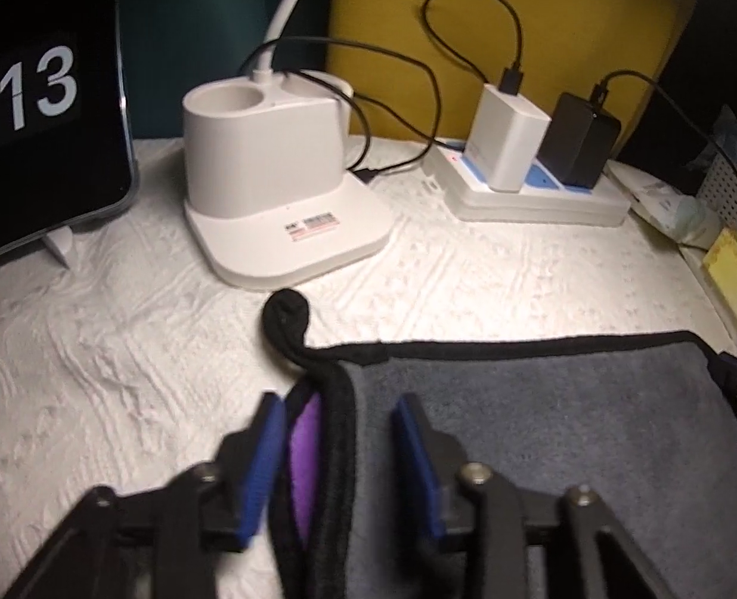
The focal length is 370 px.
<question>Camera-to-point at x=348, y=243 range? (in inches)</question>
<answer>7.3 in</answer>
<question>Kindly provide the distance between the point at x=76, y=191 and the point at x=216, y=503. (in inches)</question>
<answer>7.5 in</answer>
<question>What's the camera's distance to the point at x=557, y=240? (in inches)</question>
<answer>9.5 in</answer>
